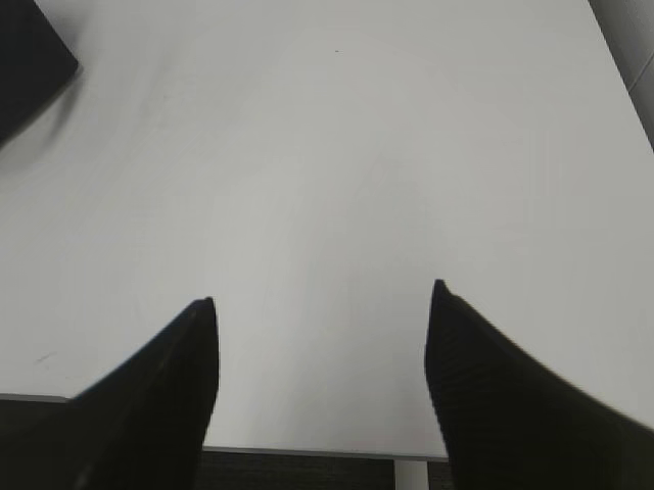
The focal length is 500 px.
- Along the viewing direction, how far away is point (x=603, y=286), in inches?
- About 14.8 in.
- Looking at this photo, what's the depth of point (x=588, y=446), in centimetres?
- About 6.5 cm.
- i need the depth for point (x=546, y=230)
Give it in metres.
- About 0.404 m.
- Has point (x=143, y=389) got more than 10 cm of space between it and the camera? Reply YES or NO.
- NO.
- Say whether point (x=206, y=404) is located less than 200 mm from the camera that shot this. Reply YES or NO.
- YES.
